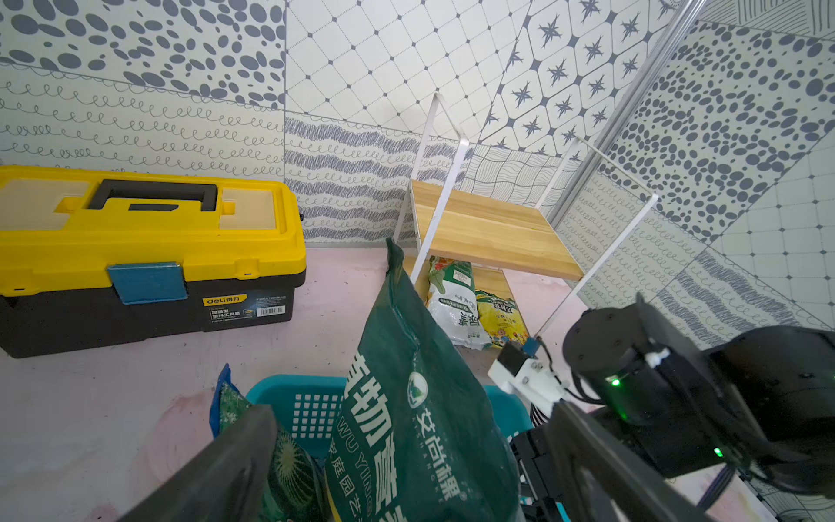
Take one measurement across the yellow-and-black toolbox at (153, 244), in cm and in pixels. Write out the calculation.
Physical span ≈ 21.5 cm
Edge pixels: (153, 175), (153, 336)
Span in the image = 336 − 175 = 161 px
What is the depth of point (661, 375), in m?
0.200
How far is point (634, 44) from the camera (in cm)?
66.8
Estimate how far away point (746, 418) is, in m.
0.186
